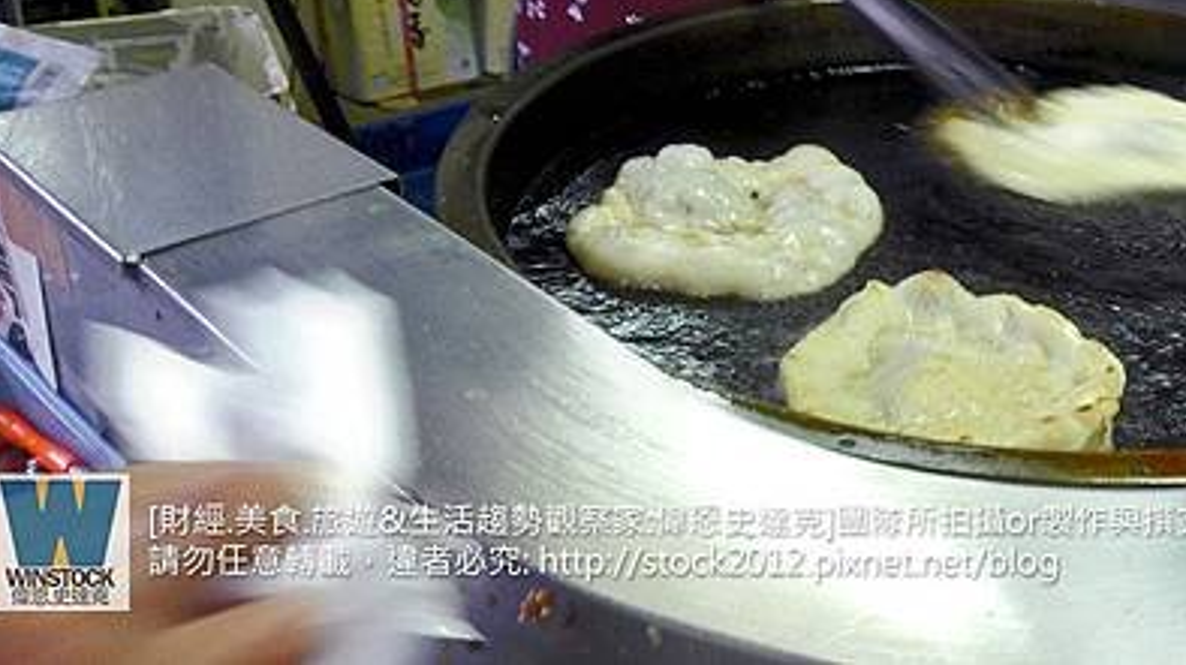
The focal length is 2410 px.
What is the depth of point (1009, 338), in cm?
129.5
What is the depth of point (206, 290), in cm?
113.2
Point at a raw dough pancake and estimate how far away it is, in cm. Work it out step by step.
Pixel: (955, 368)
Edge pixels: (790, 350), (1124, 389)
Span in the image = sqrt((1124 - 790)^2 + (389 - 350)^2) = 336 px
Actual span ≈ 17.7 cm
Depth = focal length * actual span / span in the image = 2410 * 17.7 / 336 = 127.0 cm
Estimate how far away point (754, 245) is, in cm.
140.3
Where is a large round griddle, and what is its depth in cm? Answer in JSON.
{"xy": [1139, 278], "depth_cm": 141.0}
